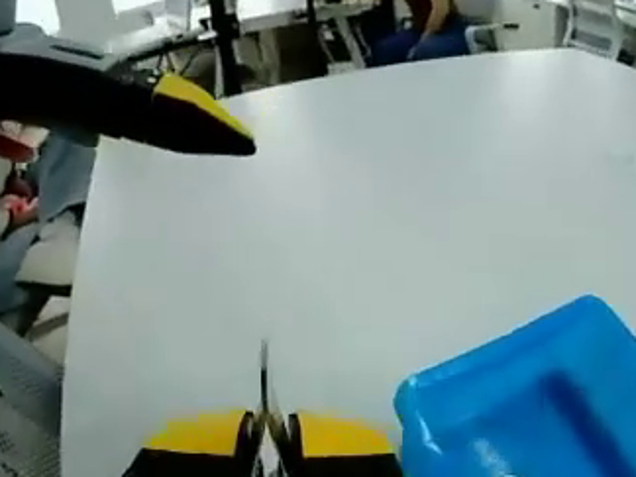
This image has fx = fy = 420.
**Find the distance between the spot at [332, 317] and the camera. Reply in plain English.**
Relative to the camera, the spot at [332, 317] sits at a depth of 25.9 centimetres.

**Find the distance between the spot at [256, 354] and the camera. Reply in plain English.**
Relative to the camera, the spot at [256, 354] sits at a depth of 23.8 centimetres.

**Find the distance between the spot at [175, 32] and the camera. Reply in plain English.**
Relative to the camera, the spot at [175, 32] sits at a depth of 66.2 centimetres.

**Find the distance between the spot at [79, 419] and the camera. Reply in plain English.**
Relative to the camera, the spot at [79, 419] sits at a depth of 19.7 centimetres.

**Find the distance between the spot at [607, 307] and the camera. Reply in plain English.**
Relative to the camera, the spot at [607, 307] sits at a depth of 17.0 centimetres.

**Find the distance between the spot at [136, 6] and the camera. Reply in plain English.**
Relative to the camera, the spot at [136, 6] sits at a depth of 321.8 centimetres.

